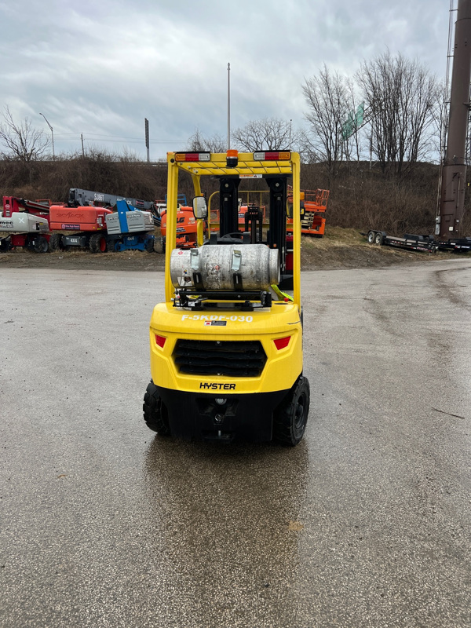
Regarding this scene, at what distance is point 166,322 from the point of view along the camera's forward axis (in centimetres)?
380

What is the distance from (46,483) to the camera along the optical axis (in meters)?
3.63

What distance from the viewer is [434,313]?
1059 centimetres

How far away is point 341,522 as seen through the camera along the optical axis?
10.2 ft

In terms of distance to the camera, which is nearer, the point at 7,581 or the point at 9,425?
the point at 7,581

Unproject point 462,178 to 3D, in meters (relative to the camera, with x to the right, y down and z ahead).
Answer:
(13.22, -7.88, 27.38)

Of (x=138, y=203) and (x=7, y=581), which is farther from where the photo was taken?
(x=138, y=203)

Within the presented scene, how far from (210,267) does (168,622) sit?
236 cm

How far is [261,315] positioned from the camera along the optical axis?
12.4 feet

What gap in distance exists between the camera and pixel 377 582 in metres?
2.60

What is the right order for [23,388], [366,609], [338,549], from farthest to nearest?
1. [23,388]
2. [338,549]
3. [366,609]

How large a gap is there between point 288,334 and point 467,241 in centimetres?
2620

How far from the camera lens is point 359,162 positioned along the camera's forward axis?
145 ft

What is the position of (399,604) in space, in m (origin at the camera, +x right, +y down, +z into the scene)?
(0.86, 1.51, 2.45)

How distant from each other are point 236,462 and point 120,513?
107cm

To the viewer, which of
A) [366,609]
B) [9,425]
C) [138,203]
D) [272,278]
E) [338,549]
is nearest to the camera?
[366,609]

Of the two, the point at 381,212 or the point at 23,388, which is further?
the point at 381,212

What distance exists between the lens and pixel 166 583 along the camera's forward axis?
259 cm

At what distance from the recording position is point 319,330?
891cm

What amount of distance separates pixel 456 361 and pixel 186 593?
562 cm

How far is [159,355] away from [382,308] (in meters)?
8.41

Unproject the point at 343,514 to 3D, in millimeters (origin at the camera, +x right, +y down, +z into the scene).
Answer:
(736, 1367, 3207)

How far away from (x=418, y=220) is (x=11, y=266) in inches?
1069
